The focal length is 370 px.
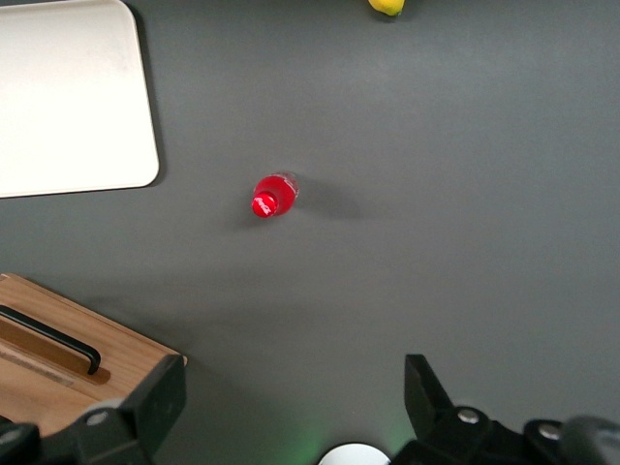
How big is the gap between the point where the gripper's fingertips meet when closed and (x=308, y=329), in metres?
0.504

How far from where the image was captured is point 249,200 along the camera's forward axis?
598mm

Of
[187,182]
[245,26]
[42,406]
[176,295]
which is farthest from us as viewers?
[176,295]

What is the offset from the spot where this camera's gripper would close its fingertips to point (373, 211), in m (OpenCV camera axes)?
(0.104, -0.087, 0.444)

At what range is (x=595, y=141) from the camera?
0.569 meters

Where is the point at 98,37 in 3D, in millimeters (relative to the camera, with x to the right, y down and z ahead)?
(-321, -291, 548)

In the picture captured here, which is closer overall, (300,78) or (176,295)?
(300,78)

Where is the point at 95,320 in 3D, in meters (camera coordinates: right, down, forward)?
(-0.368, 0.147, 0.623)

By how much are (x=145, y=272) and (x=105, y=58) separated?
339 mm

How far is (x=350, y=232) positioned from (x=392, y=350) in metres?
0.226

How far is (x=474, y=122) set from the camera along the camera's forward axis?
56.6 cm

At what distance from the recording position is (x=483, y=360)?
654 mm

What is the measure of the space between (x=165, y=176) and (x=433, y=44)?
1.493 ft

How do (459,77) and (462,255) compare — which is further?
(462,255)

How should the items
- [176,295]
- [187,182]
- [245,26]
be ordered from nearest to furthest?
[245,26] < [187,182] < [176,295]

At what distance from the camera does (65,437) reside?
0.094 metres

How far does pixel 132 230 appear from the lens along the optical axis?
2.009 feet

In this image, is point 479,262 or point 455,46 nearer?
point 455,46

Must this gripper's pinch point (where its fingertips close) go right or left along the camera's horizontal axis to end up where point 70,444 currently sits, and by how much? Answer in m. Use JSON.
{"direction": "left", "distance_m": 0.051}

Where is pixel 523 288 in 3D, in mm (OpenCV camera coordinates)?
(352, 93, 623)

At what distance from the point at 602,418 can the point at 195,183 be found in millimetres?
829

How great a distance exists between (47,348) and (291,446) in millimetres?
446

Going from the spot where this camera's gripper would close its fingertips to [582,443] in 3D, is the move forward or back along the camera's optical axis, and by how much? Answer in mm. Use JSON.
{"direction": "back", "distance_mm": 71}

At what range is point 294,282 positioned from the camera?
627mm

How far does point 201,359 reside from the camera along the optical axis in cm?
66.3

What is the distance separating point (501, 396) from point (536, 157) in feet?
1.392

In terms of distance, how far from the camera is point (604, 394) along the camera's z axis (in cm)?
66.5
